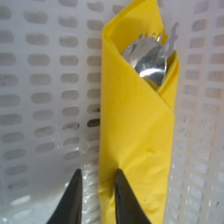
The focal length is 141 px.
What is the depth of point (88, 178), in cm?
10.1
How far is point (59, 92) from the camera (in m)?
0.080
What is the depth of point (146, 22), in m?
0.083
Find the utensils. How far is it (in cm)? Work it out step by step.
Location: (145, 61)
Endpoints: (136, 39), (165, 71)
Span in pixels = √((165 − 136)² + (71 − 39)²) = 43 px
True span ≈ 2.6 cm
Depth = focal length × true span ÷ span in pixels = 141 × 2.6 ÷ 43 = 8.5 cm
